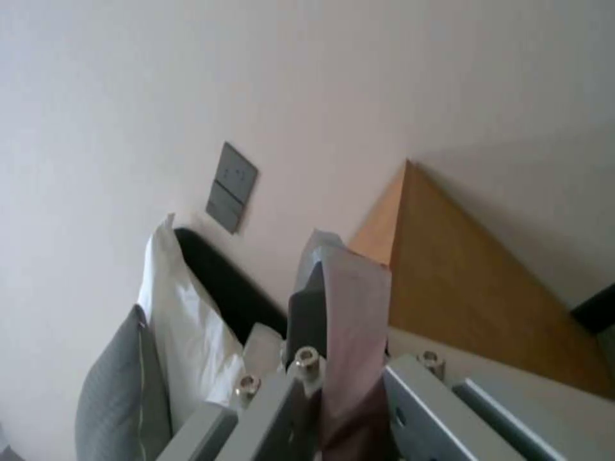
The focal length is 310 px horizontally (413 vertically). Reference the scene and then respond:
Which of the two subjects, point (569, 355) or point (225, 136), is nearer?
point (569, 355)

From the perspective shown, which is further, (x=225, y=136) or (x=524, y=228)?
(x=225, y=136)

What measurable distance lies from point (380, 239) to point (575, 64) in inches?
12.86

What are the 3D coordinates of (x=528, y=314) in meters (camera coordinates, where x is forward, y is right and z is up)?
(0.502, 0.362, -0.097)

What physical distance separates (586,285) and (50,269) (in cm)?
168.2

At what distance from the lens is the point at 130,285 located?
3.542ft

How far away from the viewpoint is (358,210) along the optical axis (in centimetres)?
64.7

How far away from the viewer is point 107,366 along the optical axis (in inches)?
27.13

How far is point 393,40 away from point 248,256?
1.696 ft

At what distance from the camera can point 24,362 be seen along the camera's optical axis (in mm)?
1497

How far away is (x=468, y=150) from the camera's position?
0.523m

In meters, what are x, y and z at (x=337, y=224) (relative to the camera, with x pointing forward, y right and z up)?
(0.680, 0.065, 0.018)

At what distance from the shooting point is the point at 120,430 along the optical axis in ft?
2.097

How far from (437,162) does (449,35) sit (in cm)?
15.7

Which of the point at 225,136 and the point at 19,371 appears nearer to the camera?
the point at 225,136

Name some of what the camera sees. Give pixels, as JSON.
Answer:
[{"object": "bag", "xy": [353, 319]}]

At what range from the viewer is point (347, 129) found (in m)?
0.582

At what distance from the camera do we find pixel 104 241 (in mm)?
1017
